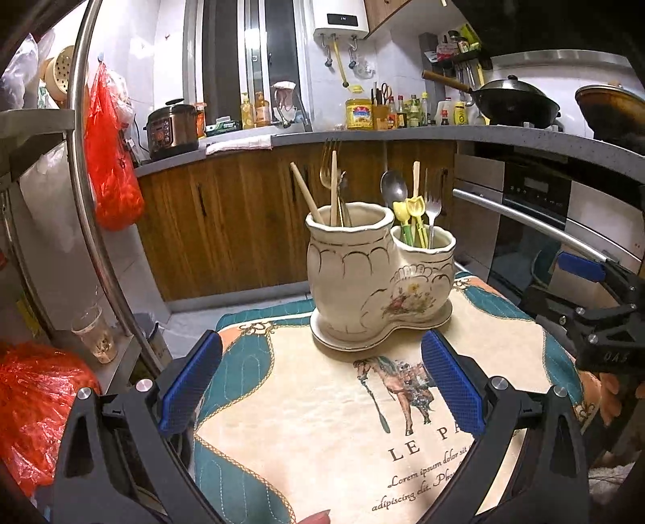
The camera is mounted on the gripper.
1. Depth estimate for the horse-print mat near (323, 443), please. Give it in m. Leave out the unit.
0.175
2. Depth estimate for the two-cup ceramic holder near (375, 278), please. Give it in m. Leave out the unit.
0.219
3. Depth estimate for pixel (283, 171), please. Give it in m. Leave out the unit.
0.989
